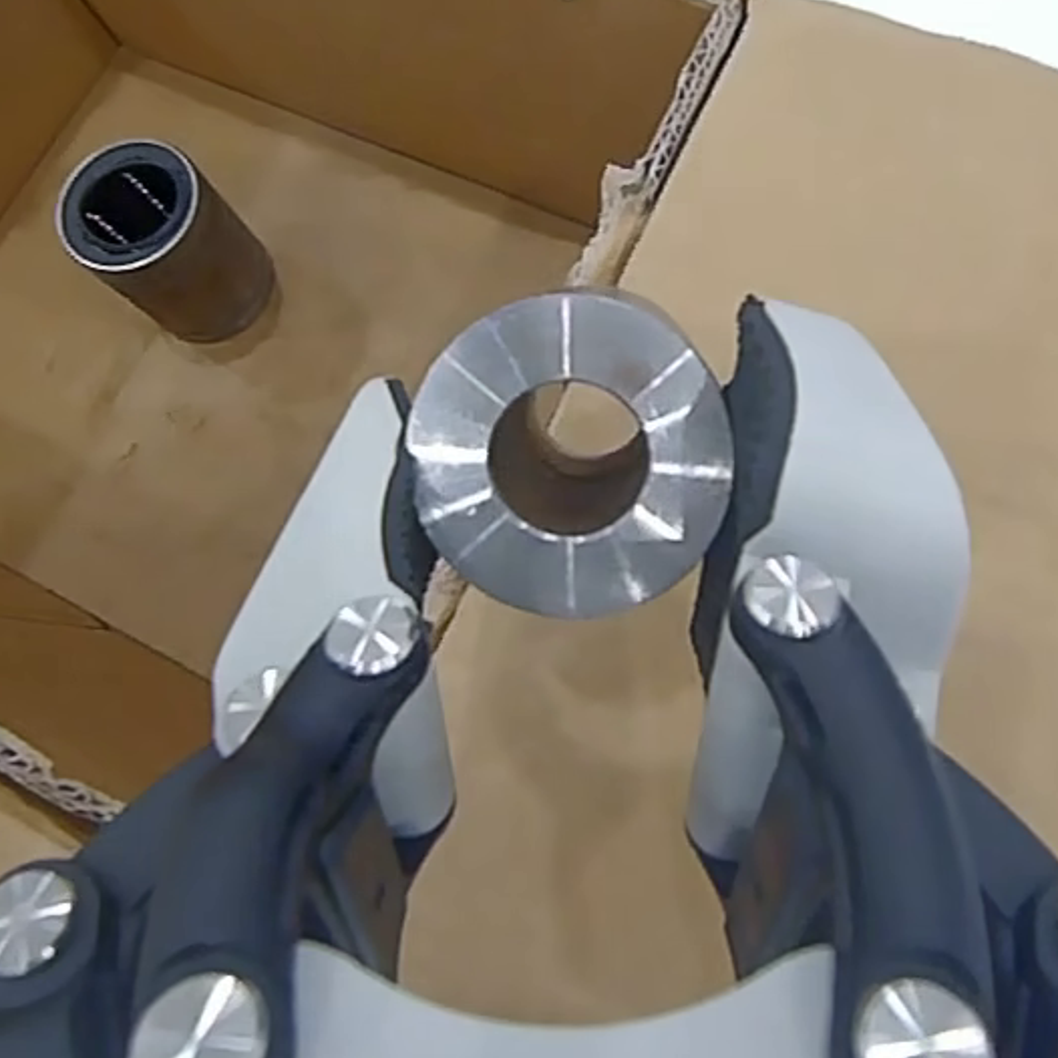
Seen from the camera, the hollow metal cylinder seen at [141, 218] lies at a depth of 35 cm.
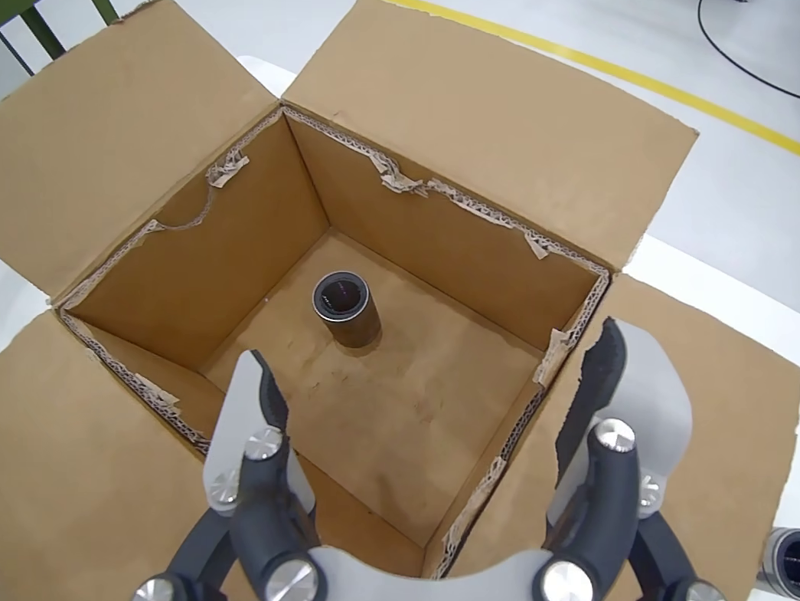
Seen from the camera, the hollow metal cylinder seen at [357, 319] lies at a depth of 32 cm.
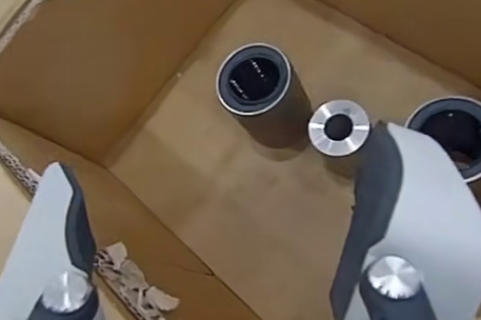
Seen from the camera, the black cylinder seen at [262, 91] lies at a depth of 34 cm.
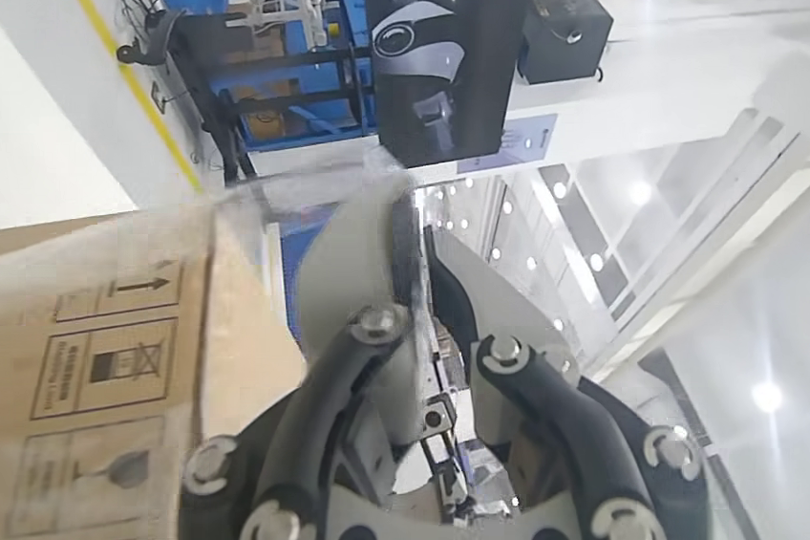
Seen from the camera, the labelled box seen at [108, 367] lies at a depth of 17 cm.
